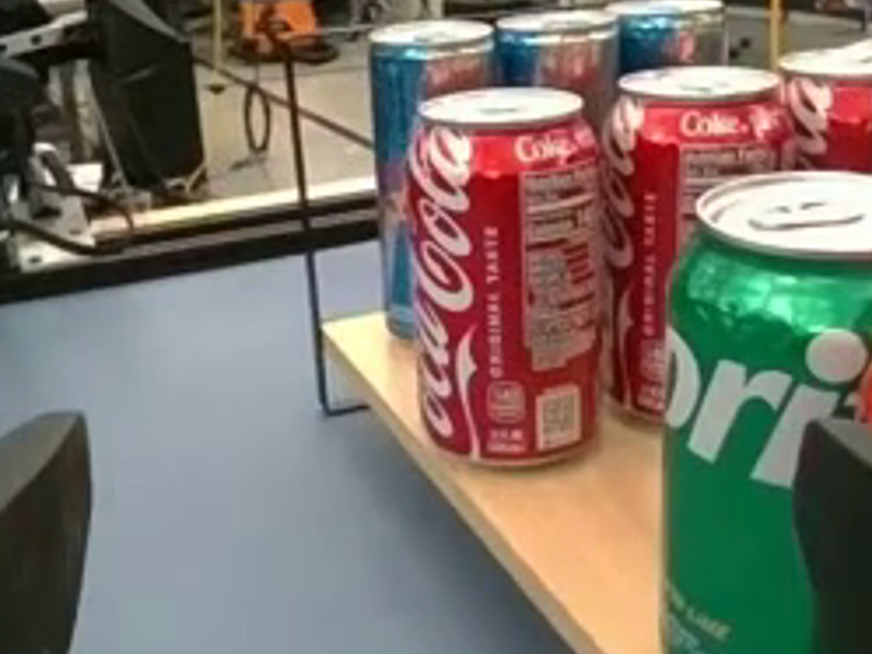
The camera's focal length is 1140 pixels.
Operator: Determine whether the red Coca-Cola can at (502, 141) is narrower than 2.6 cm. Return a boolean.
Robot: false
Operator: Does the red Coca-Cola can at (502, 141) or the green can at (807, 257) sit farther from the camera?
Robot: red Coca-Cola can
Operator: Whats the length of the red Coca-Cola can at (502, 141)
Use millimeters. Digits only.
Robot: 128
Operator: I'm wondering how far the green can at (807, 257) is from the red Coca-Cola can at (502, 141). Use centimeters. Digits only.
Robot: 15.2
